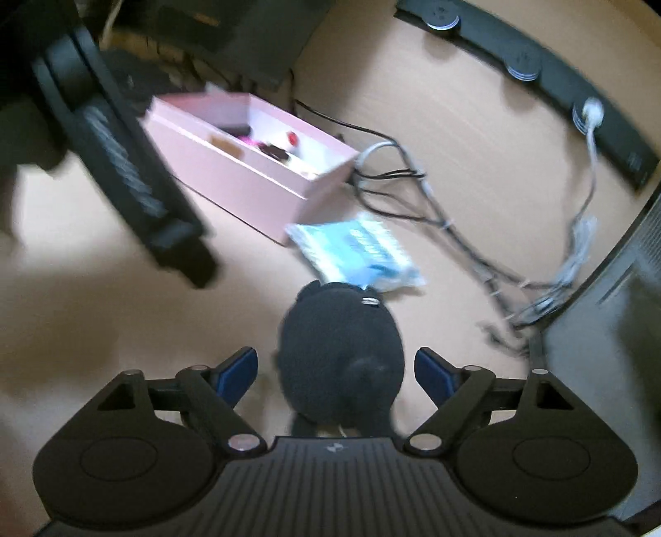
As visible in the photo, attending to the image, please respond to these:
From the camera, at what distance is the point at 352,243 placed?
0.851 ft

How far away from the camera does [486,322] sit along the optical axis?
0.379 m

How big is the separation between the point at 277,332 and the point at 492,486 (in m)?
0.180

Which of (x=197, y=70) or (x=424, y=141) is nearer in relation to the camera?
(x=424, y=141)

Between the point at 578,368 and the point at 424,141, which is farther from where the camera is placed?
the point at 424,141

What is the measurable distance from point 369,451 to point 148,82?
21.33 inches

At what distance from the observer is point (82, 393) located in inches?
4.29

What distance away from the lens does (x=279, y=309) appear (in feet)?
0.732

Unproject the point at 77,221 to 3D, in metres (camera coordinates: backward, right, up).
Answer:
(-0.173, -0.200, 0.046)

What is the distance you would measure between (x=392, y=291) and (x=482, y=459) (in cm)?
27.2

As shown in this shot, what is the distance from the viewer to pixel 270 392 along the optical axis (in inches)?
6.76

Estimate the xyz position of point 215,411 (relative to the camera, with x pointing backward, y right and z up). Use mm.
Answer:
(-68, -30, -33)

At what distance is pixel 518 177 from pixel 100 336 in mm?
526

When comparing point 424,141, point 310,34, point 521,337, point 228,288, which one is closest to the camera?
point 228,288

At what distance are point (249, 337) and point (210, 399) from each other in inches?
4.80

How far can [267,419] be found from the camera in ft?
0.517

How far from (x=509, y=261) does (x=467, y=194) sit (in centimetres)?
12.9

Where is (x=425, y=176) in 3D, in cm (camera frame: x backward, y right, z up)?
(-46.7, 14.7, 17.0)

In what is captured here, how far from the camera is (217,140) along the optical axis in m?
0.241

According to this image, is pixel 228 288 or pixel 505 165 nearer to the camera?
pixel 228 288

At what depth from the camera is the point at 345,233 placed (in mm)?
265

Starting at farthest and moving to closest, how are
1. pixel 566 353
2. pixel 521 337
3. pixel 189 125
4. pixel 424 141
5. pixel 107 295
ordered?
pixel 424 141, pixel 521 337, pixel 566 353, pixel 189 125, pixel 107 295

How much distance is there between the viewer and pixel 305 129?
40.2 centimetres
